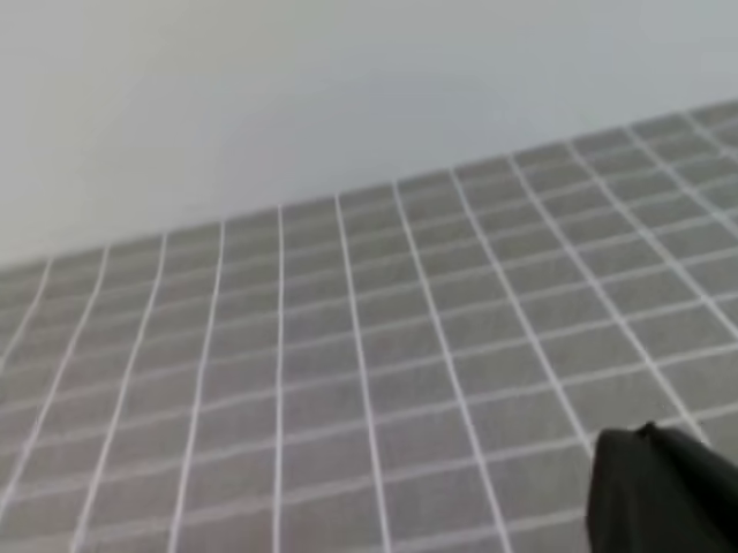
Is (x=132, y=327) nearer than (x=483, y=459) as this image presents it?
No

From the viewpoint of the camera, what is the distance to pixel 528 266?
0.591 meters

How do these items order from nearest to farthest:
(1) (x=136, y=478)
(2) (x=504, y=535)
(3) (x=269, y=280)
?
(2) (x=504, y=535) < (1) (x=136, y=478) < (3) (x=269, y=280)

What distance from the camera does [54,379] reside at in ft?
1.957

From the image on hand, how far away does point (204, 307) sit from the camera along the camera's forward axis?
0.651 meters

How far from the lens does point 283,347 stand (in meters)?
0.566

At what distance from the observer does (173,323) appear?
63.7 cm

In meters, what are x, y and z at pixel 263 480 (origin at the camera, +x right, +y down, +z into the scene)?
(-0.058, 0.115, 0.440)

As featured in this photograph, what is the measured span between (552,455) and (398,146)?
1.523ft

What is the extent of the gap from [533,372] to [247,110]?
445 mm

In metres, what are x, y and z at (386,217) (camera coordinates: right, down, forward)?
(0.032, -0.084, 0.735)

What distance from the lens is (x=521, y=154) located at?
0.794 metres

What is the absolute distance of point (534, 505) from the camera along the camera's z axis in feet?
1.248

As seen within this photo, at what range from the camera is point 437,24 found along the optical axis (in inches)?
28.23

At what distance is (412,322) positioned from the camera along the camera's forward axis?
1.830 ft

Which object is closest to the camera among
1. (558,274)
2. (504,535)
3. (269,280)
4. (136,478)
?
(504,535)

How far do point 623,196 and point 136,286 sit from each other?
484 mm

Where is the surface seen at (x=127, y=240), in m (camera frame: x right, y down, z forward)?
(-0.266, -0.066, 0.820)

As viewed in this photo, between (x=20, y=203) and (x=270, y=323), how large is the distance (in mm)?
388

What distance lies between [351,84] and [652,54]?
0.318 meters

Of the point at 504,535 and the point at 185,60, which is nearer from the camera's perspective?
the point at 504,535

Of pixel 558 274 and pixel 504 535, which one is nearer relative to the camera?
pixel 504 535

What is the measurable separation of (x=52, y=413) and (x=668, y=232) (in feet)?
1.711
